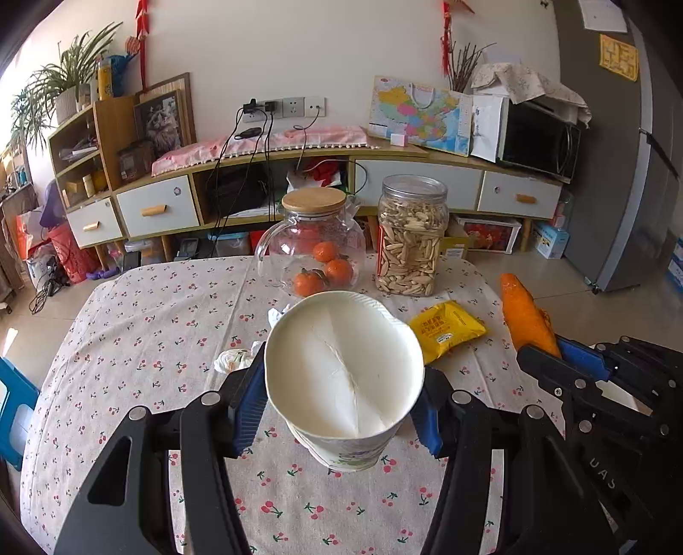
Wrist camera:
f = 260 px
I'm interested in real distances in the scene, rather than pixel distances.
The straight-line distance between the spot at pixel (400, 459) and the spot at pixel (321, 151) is 80.0 cm.
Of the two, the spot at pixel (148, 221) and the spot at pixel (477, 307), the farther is the spot at pixel (148, 221).
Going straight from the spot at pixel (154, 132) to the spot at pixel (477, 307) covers 131.2 cm.
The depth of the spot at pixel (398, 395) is 7.5 cm.
